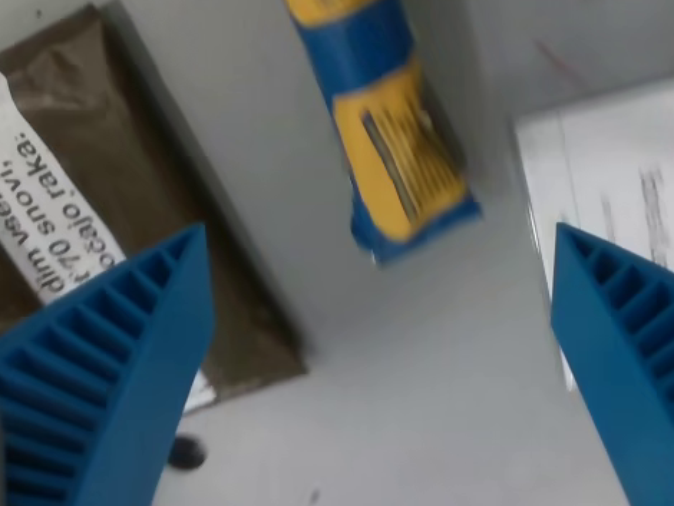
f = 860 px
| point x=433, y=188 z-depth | 26.4 centimeters |
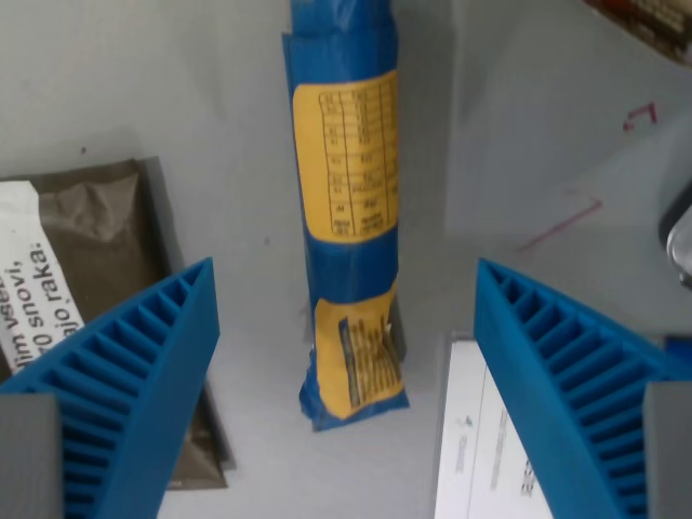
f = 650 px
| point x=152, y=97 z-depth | 22.3 centimeters |
